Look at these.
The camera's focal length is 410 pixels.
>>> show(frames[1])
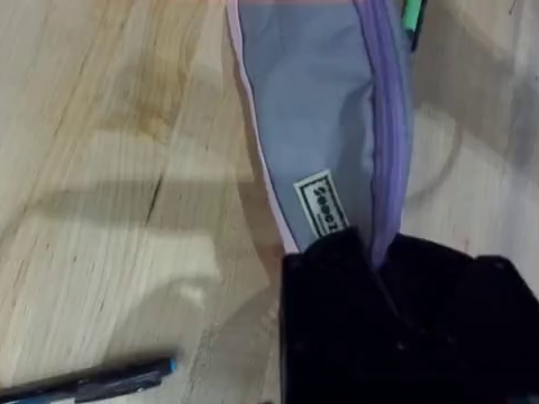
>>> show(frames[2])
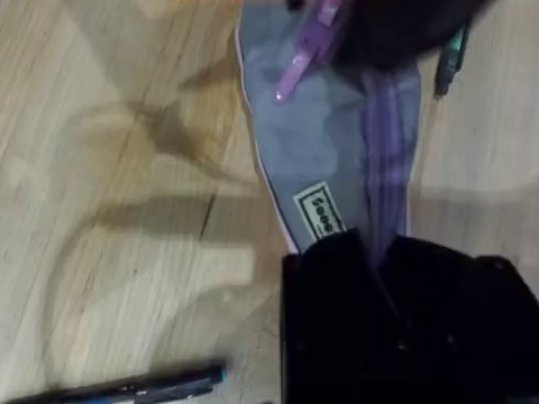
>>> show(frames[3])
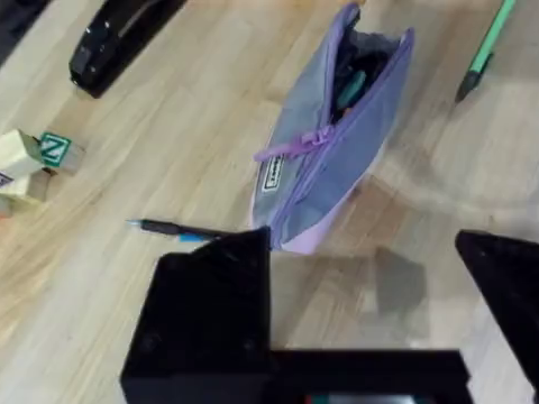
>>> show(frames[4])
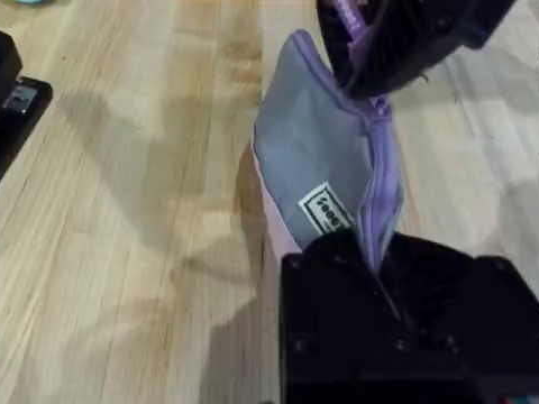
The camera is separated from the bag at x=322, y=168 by 212mm.
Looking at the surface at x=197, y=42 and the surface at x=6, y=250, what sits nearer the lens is the surface at x=6, y=250.
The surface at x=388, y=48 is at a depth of 183mm.
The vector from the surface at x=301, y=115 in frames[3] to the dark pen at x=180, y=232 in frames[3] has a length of 159mm.
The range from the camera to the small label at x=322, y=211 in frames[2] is 199mm.
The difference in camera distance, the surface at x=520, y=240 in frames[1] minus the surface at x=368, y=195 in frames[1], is 91mm.
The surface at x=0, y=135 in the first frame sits 241mm from the camera.
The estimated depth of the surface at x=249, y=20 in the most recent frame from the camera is 451mm.
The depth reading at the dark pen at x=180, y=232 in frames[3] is 392mm.
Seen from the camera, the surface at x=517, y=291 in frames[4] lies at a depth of 143mm.
